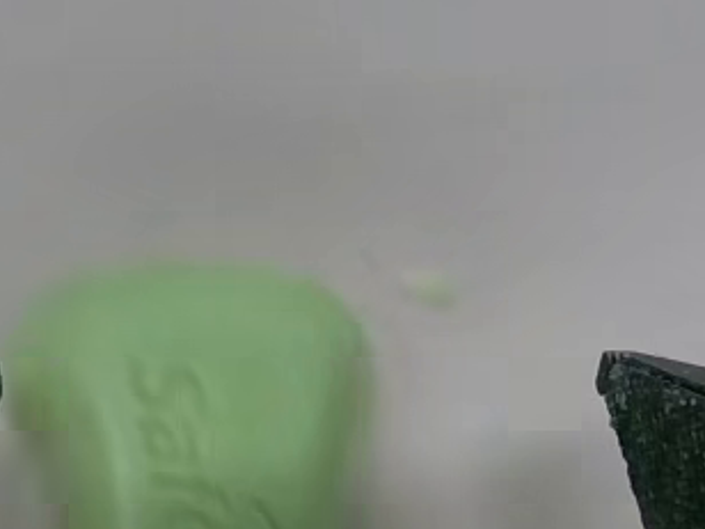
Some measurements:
* **point x=51, y=415 depth from viewpoint:** 11.4 cm.
* **point x=202, y=337 depth from viewpoint:** 12.1 cm.
* **point x=62, y=369 depth from viewpoint:** 11.5 cm.
* **point x=165, y=438 depth from viewpoint:** 11.2 cm.
